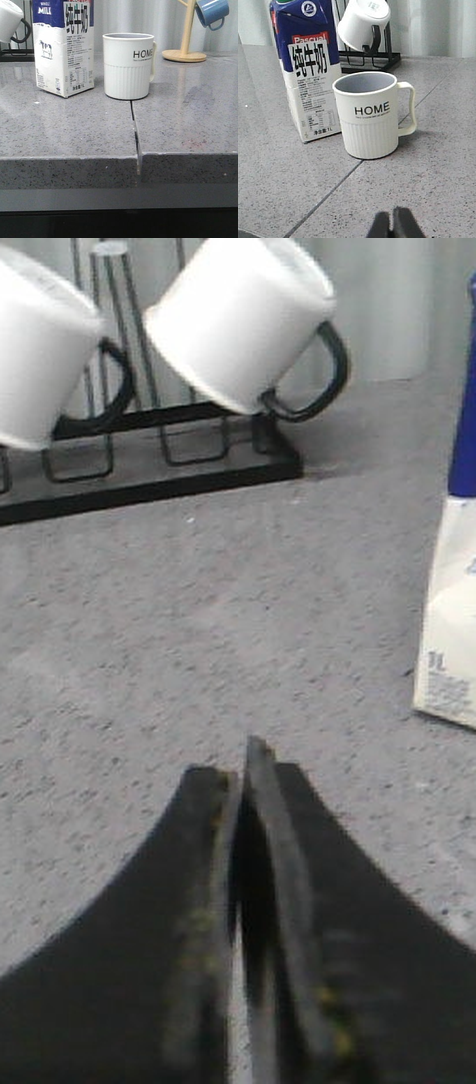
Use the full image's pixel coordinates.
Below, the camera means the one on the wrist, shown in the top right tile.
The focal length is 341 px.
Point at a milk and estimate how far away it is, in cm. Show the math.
Position in the image: (306, 65)
Opposite edges: (281, 67), (339, 60)
Span in the image = sqrt((339 - 281)**2 + (67 - 60)**2) = 58 px
True span ~ 7.7 cm
Distance = focal length * true span / span in the image = 341 * 7.7 / 58 = 45.3 cm
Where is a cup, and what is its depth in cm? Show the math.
Position in the image: (370, 116)
Opposite edges: (370, 71), (386, 155)
Span in the image = sqrt((386 - 370)**2 + (155 - 71)**2) = 86 px
True span ~ 11.5 cm
Distance = focal length * true span / span in the image = 341 * 11.5 / 86 = 45.6 cm
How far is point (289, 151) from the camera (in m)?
0.495
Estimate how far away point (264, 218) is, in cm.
37.2
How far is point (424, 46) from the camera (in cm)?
85.8
